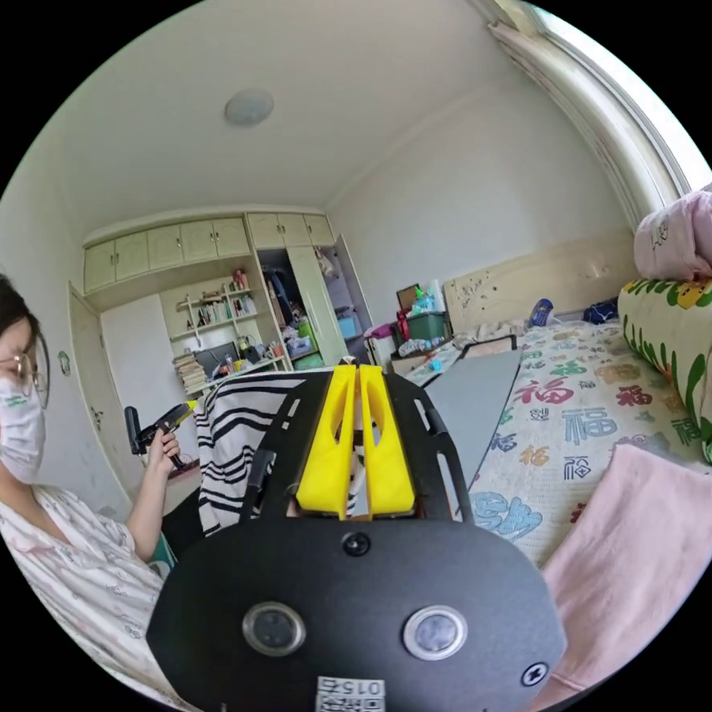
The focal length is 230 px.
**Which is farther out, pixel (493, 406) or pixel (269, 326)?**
pixel (269, 326)

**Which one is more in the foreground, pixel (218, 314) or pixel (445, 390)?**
pixel (445, 390)

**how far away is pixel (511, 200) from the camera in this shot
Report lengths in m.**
1.5 m

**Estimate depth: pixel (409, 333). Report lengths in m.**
2.4 m

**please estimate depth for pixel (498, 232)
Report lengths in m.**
1.7 m

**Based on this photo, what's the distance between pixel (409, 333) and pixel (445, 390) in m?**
1.4 m

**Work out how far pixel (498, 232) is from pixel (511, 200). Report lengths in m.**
0.4 m

